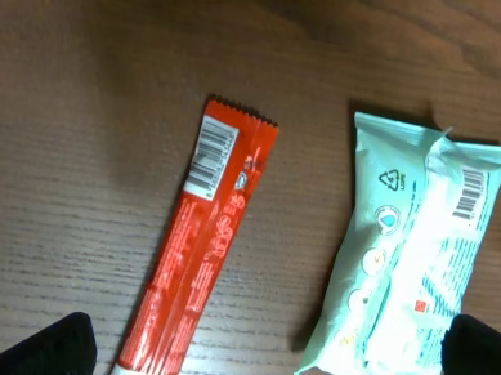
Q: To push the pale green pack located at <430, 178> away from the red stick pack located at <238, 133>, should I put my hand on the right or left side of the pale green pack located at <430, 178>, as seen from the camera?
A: left
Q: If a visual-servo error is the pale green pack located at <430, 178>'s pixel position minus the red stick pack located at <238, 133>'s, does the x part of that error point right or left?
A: right
